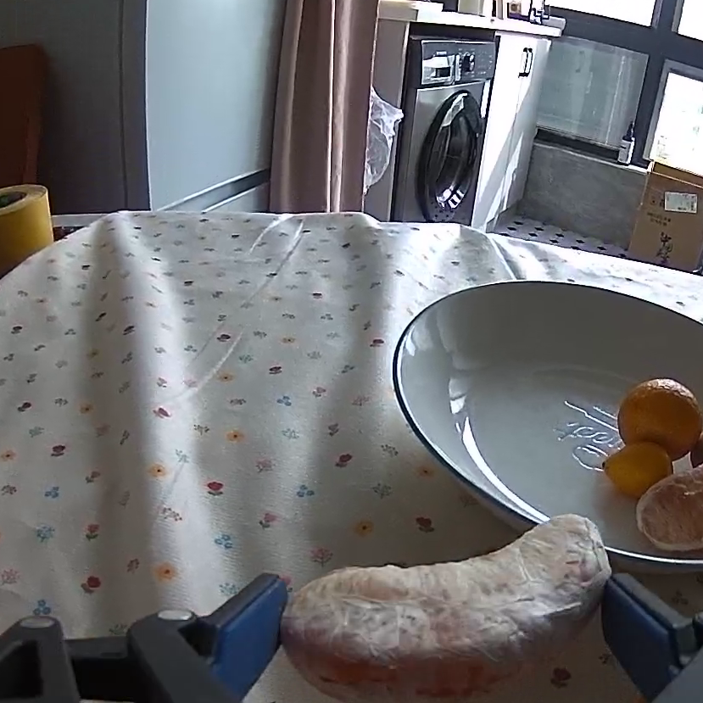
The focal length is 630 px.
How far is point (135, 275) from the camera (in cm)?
34.9
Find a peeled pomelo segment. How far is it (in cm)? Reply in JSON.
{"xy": [447, 620], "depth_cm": 11.7}
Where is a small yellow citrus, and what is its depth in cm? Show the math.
Pixel: (635, 467)
Endpoints: (613, 485), (662, 448)
Size in the image = √((662 - 613)² + (485 - 448)²) = 61 px
Physical size ≈ 2.6 cm
Distance from the camera = focal length × physical size / size in the image = 630 × 2.6 / 61 = 26.9 cm
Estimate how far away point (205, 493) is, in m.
0.237
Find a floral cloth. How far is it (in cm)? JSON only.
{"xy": [116, 412], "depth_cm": 25.7}
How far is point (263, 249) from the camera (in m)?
0.427
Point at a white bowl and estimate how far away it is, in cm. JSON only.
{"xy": [498, 370], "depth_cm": 31.1}
